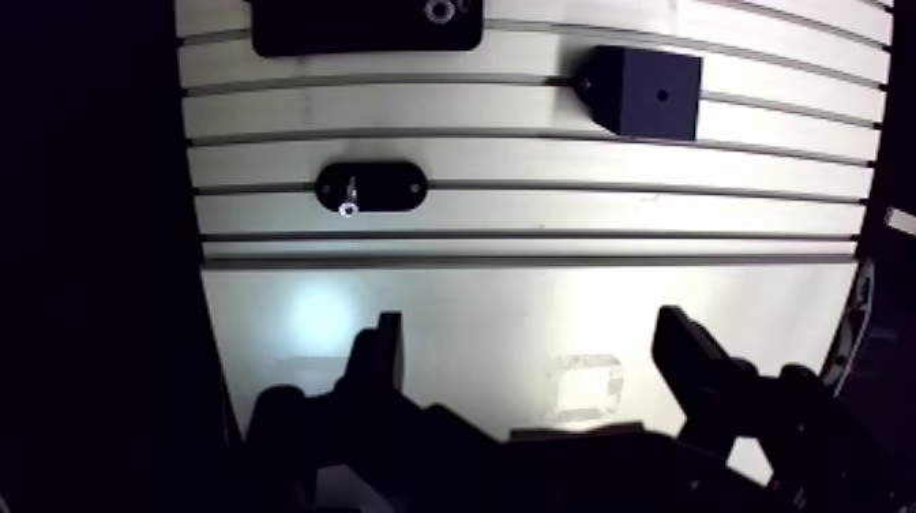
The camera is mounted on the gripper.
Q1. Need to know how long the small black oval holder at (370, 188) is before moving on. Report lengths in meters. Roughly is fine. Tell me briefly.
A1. Probably 0.11 m.

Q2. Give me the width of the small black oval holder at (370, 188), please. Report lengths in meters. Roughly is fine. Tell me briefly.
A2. That'd be about 0.05 m.

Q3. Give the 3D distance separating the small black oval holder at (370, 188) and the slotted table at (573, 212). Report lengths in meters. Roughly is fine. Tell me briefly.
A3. It comes to 0.20 m.

